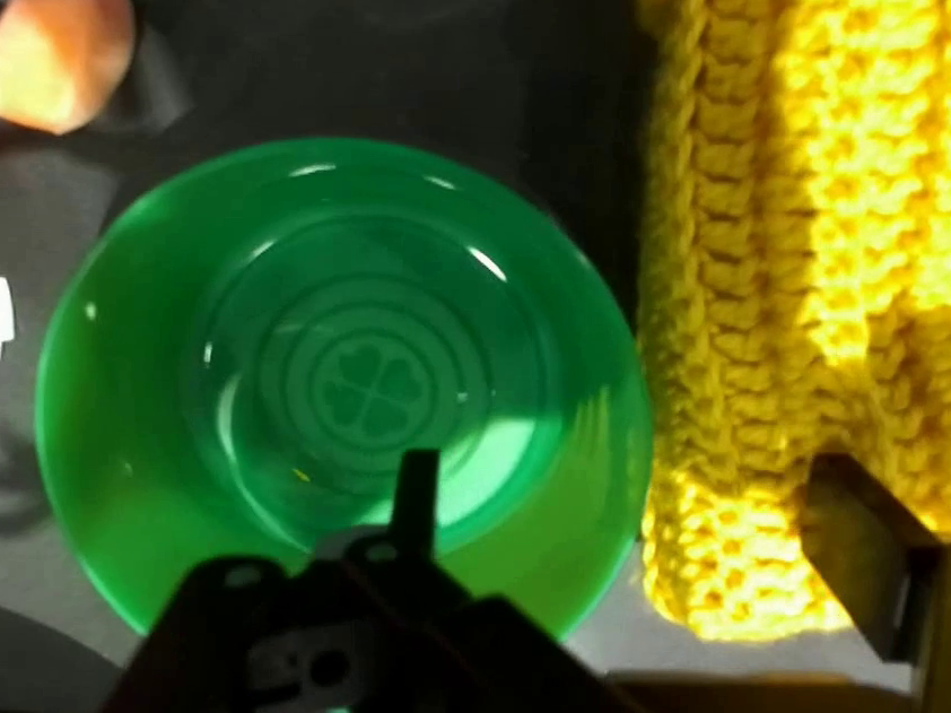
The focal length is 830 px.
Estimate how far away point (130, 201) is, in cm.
19.2
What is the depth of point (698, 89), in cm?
15.0
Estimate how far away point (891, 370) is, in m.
0.157
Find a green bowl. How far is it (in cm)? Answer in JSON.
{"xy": [342, 293], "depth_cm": 19.2}
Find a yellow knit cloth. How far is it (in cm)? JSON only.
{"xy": [863, 249], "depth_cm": 15.0}
